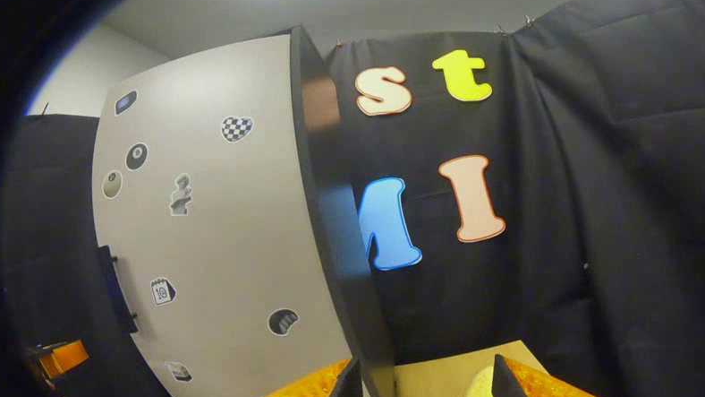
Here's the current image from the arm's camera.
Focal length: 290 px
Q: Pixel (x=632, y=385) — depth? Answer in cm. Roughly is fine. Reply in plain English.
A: Pixel (x=632, y=385) has a depth from the camera of 9cm.
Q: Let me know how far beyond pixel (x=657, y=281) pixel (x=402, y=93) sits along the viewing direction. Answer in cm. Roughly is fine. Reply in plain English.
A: Along the optical axis, pixel (x=402, y=93) is offset behind pixel (x=657, y=281) by 14cm.
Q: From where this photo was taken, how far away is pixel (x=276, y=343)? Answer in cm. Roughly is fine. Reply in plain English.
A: Pixel (x=276, y=343) is at a depth of 10cm.
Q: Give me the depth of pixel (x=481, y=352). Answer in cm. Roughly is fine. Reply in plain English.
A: From the viewpoint of this photo, pixel (x=481, y=352) is 18cm away.
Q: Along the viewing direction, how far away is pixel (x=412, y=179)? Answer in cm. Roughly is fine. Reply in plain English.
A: In this image, the depth of pixel (x=412, y=179) is roughly 23cm.
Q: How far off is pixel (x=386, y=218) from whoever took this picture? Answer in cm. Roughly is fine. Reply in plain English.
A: The distance from the camera to pixel (x=386, y=218) comes out to 23cm.
